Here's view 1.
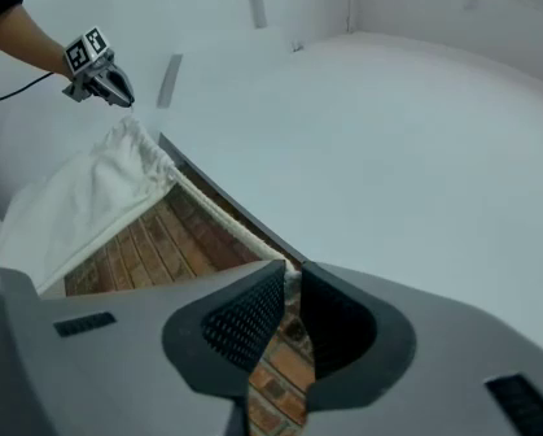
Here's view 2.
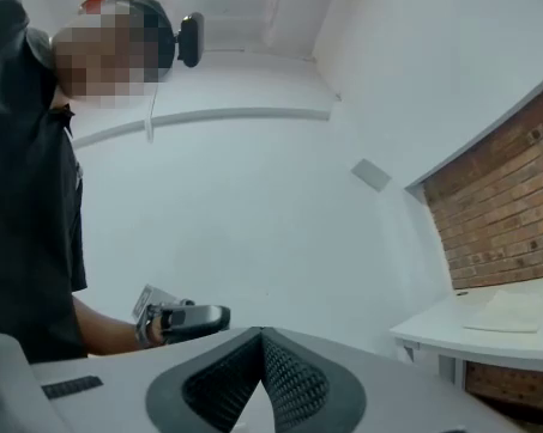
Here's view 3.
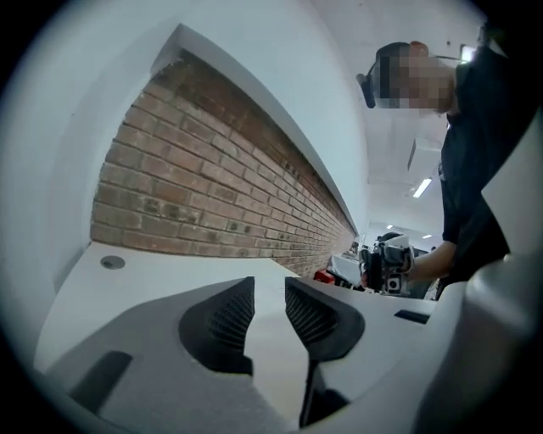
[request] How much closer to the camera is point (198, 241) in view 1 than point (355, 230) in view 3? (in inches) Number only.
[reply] 90.4
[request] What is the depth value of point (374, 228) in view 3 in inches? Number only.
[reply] 158.9
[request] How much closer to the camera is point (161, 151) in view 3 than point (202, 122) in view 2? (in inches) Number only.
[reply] 29.8
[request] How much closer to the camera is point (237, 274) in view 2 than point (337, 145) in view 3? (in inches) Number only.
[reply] 4.8
